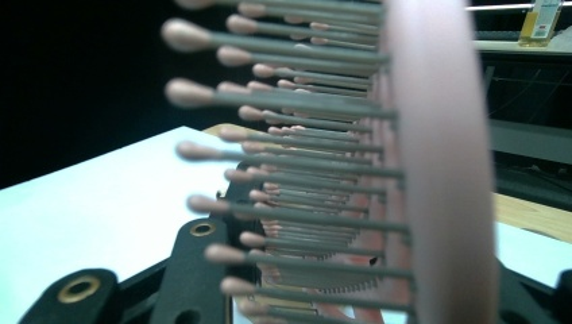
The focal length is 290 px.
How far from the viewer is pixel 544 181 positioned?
1569 mm

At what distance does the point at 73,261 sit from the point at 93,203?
0.095 metres

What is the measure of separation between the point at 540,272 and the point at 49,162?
1.160 m

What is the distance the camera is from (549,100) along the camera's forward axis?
1260 mm

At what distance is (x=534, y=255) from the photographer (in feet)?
0.830

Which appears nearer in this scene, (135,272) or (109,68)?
(135,272)

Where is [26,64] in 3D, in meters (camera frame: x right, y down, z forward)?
(-0.704, -0.269, 0.793)

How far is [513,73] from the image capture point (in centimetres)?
125.0

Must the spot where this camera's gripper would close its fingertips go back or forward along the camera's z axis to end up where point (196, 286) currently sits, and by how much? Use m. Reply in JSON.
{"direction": "back", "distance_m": 0.056}

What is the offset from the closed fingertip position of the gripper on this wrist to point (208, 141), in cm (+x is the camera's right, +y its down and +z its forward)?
(-13.8, -4.5, 38.3)

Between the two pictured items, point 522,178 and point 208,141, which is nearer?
point 208,141

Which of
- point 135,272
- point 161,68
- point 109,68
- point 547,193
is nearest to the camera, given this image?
point 135,272

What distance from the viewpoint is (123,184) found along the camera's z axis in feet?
1.230

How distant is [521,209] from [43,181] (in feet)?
1.941

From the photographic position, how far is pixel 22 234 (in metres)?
0.291

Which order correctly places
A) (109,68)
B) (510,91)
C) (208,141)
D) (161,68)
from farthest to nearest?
(510,91) > (161,68) > (109,68) > (208,141)

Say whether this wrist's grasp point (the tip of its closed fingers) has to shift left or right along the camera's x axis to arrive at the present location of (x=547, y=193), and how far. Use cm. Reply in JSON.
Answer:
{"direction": "right", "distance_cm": 132.0}

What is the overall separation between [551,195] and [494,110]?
0.565m

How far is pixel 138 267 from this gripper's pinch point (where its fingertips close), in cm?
21.0

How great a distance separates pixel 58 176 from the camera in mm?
393

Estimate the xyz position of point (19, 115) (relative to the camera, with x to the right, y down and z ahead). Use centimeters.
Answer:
(-74.1, -13.3, 81.3)

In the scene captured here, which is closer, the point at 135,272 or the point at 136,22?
the point at 135,272

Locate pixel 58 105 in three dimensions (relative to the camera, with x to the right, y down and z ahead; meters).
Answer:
(-0.683, -0.172, 0.877)

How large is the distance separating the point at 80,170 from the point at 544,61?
3.492 feet

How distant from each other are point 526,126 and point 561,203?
0.439 meters

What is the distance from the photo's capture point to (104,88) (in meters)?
0.963

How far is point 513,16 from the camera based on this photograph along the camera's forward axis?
117.1 cm
